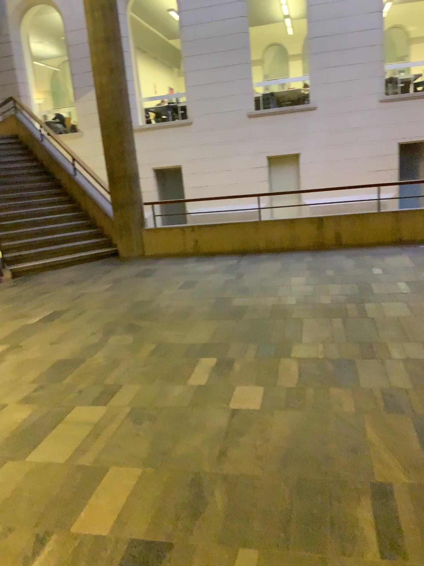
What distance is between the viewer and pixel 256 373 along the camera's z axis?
332cm

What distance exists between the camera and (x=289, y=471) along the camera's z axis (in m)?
2.26

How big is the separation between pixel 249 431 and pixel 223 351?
118 cm

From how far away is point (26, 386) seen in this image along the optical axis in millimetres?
3445

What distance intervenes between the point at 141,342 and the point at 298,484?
2.22 meters

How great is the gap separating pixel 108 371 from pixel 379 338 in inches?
84.3

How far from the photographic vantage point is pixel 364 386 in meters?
2.98

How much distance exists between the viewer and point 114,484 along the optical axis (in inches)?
89.6

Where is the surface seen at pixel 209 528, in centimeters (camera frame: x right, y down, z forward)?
(-1, 104, 195)

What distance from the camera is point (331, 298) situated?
4809mm

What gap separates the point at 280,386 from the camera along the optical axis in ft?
10.2

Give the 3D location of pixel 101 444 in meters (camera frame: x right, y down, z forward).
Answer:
(-0.61, 0.93, 2.62)

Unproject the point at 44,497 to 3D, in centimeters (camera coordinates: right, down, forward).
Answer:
(-79, 105, 223)

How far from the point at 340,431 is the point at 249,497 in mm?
695

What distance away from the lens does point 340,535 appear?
1.85 m

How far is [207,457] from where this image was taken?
2422 millimetres

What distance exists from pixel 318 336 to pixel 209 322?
3.46 feet

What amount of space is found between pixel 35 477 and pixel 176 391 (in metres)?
1.05
